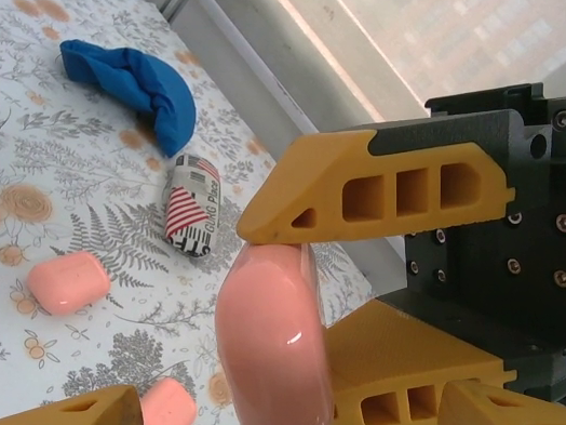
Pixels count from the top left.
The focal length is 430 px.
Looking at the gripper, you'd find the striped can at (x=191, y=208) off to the left in this shot.
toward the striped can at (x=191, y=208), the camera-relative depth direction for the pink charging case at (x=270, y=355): farther
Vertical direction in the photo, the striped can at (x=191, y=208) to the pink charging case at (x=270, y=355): down.
